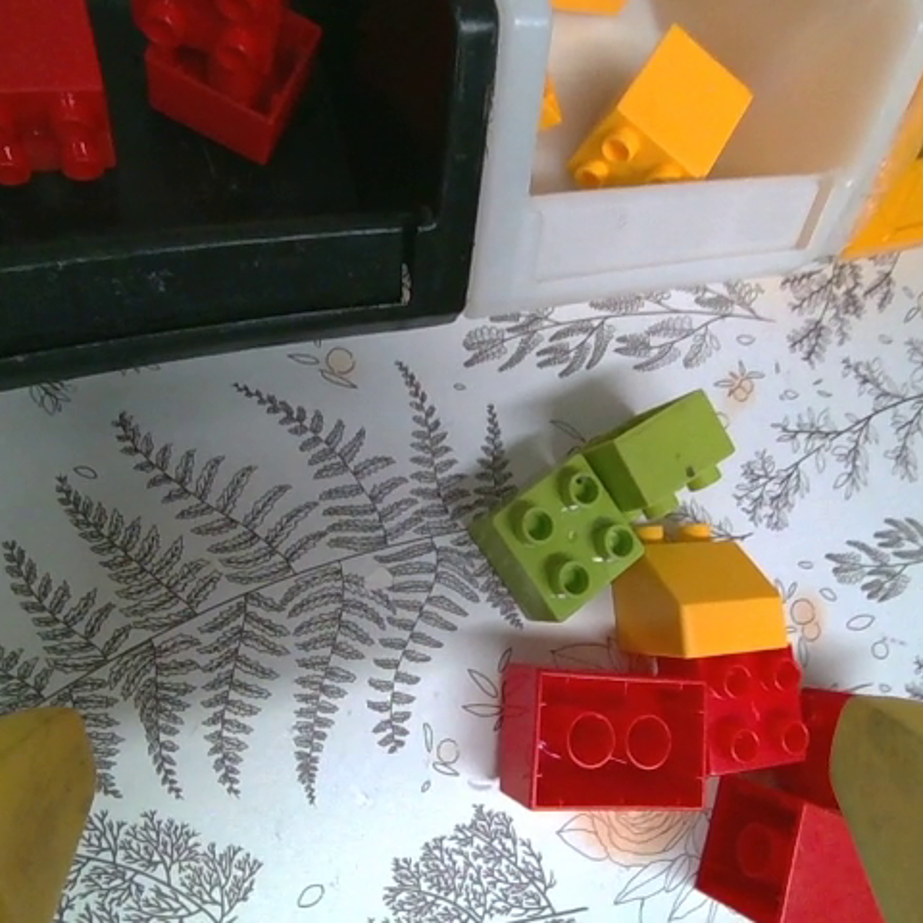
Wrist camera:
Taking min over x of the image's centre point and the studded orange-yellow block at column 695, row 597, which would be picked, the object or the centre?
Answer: the centre
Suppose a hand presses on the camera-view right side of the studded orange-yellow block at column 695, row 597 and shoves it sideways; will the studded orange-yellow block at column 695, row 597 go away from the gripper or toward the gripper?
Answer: toward the gripper
